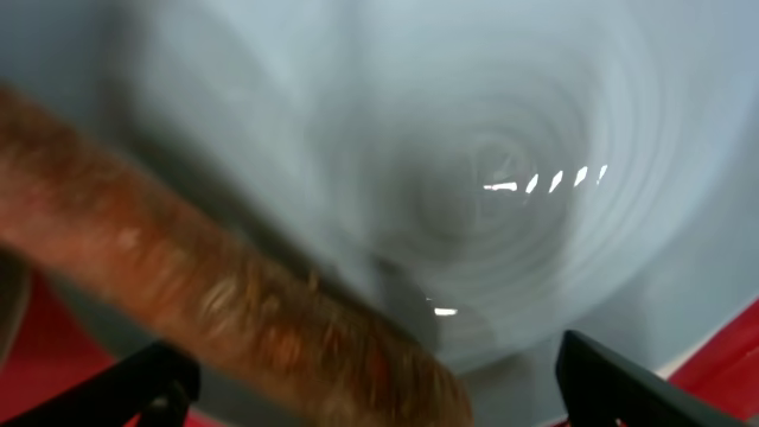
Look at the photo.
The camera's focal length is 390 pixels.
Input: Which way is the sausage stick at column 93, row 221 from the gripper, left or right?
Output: left
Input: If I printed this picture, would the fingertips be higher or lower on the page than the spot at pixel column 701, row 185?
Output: lower
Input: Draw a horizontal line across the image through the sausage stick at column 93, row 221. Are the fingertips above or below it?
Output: below
